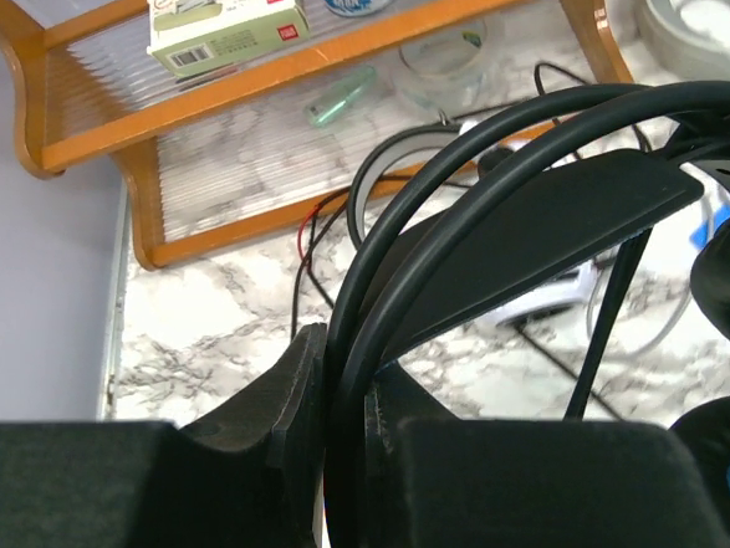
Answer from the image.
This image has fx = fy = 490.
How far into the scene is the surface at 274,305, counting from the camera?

0.48 m

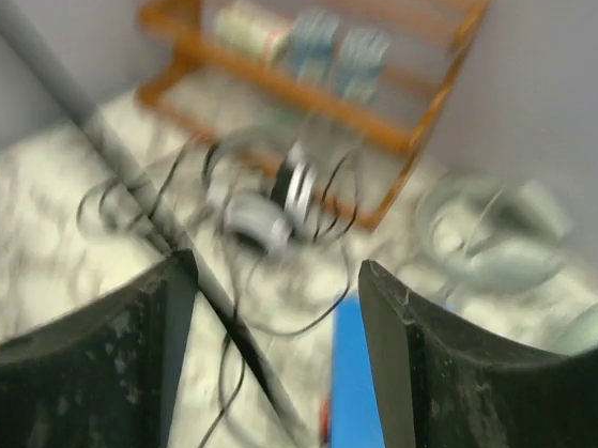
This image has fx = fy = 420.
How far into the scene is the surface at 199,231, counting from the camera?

0.64 m

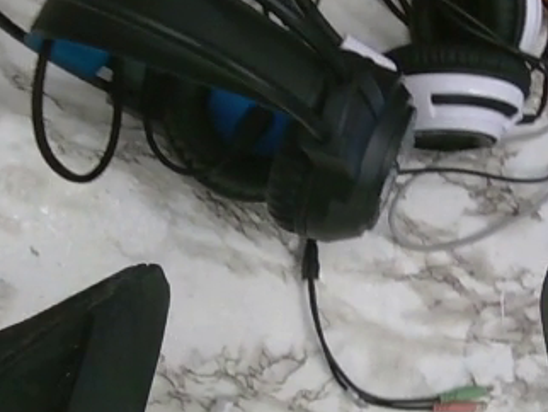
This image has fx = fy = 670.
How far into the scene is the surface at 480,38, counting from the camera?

0.39 m

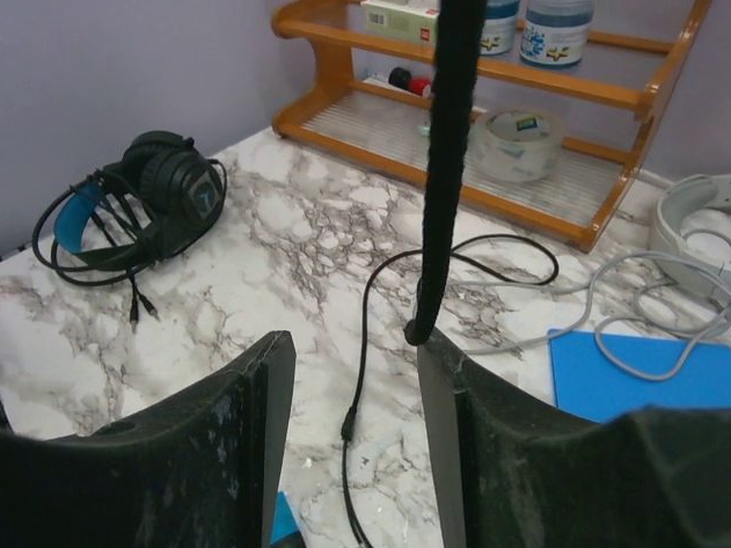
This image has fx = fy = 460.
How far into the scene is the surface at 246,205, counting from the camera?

0.61 m

